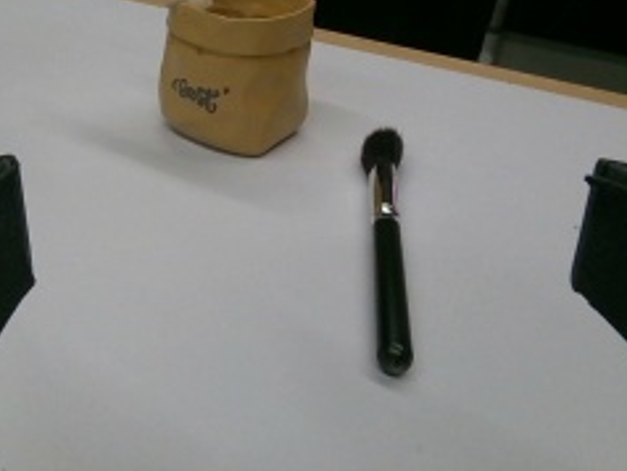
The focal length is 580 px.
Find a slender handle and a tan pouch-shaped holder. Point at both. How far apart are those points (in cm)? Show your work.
Slender handle: pixel (396, 346), depth ≈ 18.5 cm
Tan pouch-shaped holder: pixel (233, 90), depth ≈ 29.0 cm
Difference in the image plane ≈ 11.0 cm
Depth difference = 29.0 - 18.5 = 10.5 cm
Total distance = √(difference in the image plane² + depth difference²) = √(11.0² + 10.5²) = 15.2 cm
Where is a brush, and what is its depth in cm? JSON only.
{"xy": [383, 148], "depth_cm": 29.0}
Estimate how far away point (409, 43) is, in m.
1.76
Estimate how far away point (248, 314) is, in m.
0.21
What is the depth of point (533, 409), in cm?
17.9
